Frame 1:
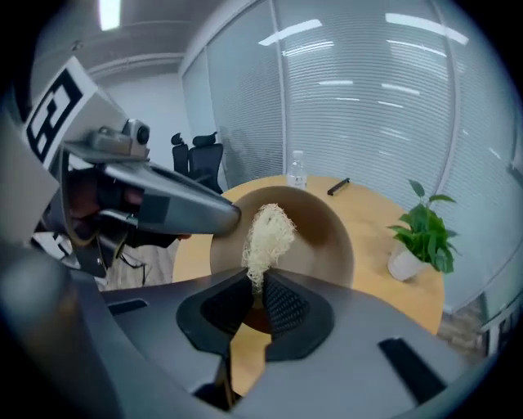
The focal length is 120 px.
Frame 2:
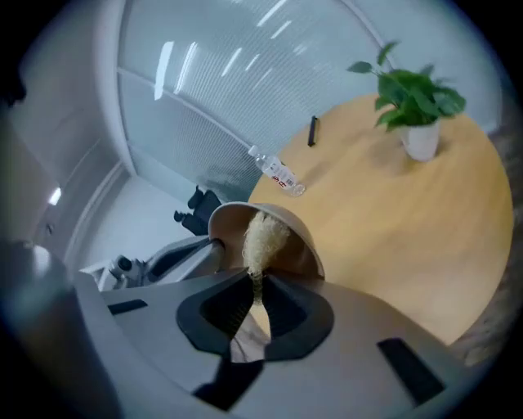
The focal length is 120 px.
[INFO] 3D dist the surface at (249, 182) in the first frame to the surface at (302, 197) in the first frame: 0.676 meters
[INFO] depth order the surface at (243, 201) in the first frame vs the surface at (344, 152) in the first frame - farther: The surface at (344, 152) in the first frame
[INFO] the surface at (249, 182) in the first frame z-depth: 0.746 meters
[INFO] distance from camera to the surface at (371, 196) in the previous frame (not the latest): 0.535 meters
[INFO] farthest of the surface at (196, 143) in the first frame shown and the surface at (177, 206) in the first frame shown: The surface at (196, 143) in the first frame shown
